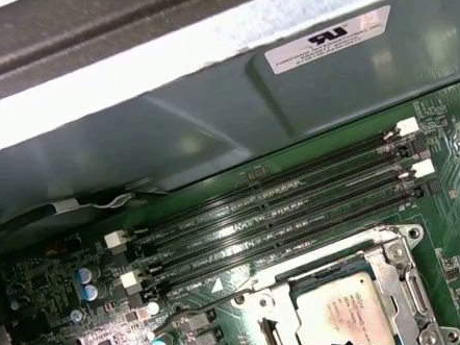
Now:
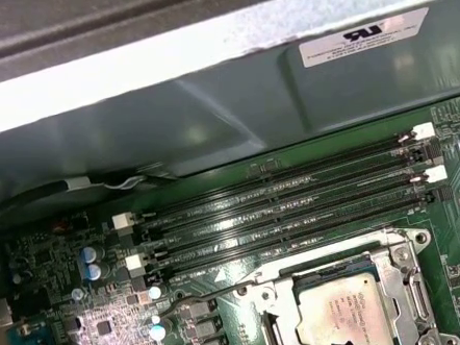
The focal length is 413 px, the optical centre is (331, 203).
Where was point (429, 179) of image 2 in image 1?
[417, 174]
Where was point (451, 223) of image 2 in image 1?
[442, 216]
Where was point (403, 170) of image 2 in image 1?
[390, 167]
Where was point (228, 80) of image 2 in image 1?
[199, 93]
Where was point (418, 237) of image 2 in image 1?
[411, 232]
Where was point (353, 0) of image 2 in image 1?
[302, 6]
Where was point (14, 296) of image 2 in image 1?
[12, 323]
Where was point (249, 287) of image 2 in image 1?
[246, 295]
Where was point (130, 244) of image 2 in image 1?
[124, 262]
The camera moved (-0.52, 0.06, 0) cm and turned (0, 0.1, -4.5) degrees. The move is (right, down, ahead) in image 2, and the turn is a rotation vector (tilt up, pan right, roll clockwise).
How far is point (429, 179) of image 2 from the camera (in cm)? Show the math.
Same point in image 1: (417, 174)
Lens distortion: small
Corrected for the turn = (417, 174) rotated by (0, -0.1, 4.5) degrees = (418, 181)
Shift in x = 418 - 429 = -11 px
Pixels from centre = 418 - 331 = 87 px
Depth = (focal length * move right - pixels from centre * move ahead) / shift = (413 * (-0.52) - 87 * 0) / (-11) = (-214.76 - 0) / (-11) = -214.76 / (-11) = 19.5 cm
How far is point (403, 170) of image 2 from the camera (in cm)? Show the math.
Same point in image 1: (390, 167)
Lens distortion: small
Corrected for the turn = (390, 167) rotated by (0, -0.1, 4.5) degrees = (392, 172)
Shift in x = 392 - 403 = -11 px
Pixels from centre = 392 - 331 = 61 px
Depth = (focal length * move right - pixels from centre * move ahead) / shift = (413 * (-0.52) - 61 * 0) / (-11) = (-214.76 - 0) / (-11) = -214.76 / (-11) = 19.5 cm
